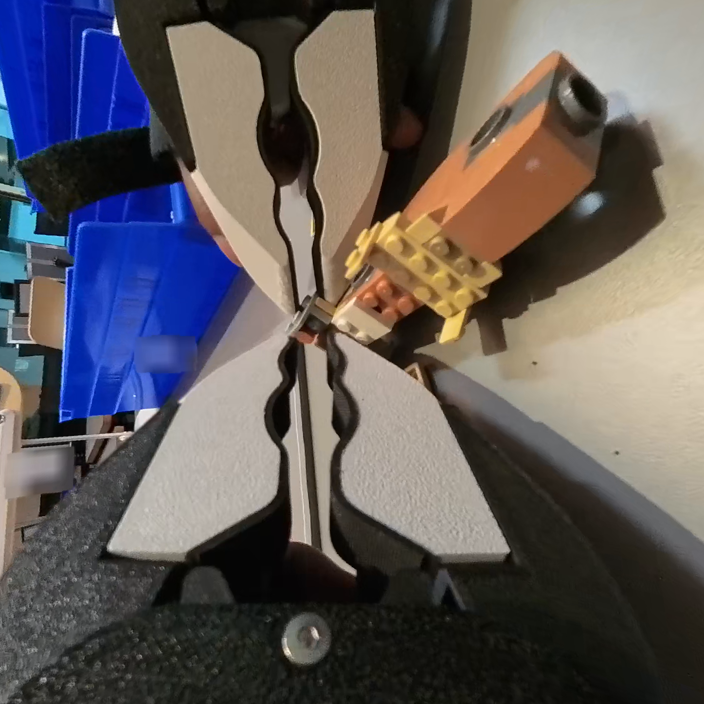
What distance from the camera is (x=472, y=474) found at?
0.256 ft

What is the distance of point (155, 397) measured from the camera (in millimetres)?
410

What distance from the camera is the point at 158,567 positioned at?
56mm

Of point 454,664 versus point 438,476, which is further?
point 438,476

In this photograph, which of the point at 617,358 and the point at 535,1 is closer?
the point at 617,358

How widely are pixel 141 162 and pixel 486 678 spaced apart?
0.600 ft

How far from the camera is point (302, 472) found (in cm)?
19.1

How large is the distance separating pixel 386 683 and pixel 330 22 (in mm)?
166

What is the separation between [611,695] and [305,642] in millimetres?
38

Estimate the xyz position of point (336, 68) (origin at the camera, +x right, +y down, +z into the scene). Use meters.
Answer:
(-0.006, -0.090, 0.130)

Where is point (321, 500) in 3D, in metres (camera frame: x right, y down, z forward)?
(-0.016, 0.072, 0.185)

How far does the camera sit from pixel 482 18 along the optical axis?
139mm

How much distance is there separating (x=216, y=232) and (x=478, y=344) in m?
0.110

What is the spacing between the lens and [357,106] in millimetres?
133

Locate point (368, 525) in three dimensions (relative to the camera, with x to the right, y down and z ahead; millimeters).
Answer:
(2, 30, 66)

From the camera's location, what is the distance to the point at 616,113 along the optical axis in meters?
0.105

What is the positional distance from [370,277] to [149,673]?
10.9 centimetres

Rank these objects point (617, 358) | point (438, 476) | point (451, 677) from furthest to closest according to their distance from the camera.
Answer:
point (617, 358)
point (438, 476)
point (451, 677)

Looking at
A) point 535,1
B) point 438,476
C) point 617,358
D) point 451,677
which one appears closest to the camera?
point 451,677

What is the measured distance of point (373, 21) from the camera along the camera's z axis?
0.432 feet

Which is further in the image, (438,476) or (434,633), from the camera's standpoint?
(438,476)

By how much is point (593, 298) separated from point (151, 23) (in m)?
0.149

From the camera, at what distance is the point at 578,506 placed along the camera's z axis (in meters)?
0.102
